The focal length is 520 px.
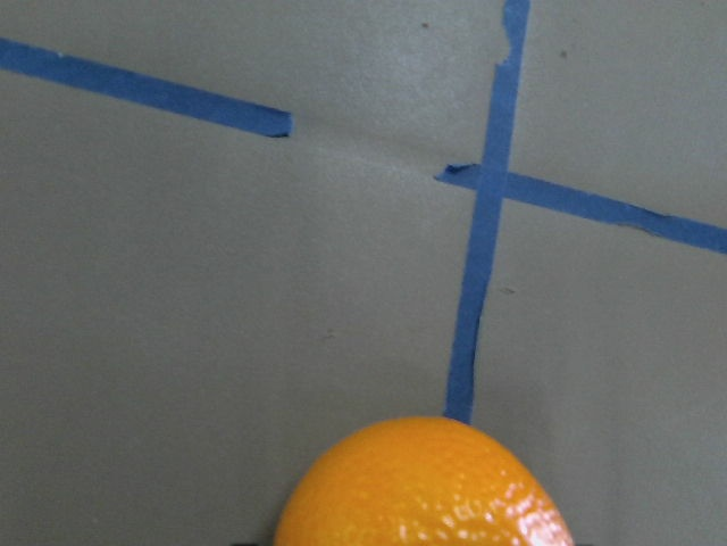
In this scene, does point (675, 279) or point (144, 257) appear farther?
point (675, 279)

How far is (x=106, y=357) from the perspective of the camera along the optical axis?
0.16m

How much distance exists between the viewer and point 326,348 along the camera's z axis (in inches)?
6.76

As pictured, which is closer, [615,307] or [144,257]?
[144,257]

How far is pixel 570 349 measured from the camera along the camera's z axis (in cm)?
18.7

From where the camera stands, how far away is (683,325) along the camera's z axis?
0.20m

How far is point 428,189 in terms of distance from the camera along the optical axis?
18.8cm

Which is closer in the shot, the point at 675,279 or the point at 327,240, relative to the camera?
the point at 327,240

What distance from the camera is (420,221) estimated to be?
0.607 ft

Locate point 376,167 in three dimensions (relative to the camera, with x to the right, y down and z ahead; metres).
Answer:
(0.005, -0.036, 0.185)

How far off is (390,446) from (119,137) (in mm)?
129

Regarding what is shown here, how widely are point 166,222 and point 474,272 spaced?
10.5 cm

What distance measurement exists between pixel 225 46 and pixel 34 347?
116 mm

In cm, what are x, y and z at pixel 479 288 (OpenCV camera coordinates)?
(4.1, 0.6, 18.5)

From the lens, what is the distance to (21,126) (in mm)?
166

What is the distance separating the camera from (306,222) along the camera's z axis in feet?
0.58

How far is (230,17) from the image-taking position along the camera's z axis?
0.605 ft

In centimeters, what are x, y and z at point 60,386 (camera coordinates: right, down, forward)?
(-9.0, 3.4, 15.6)

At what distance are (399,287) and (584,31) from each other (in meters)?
0.13

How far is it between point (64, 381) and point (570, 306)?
0.17 meters

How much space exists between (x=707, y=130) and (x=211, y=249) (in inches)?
7.96
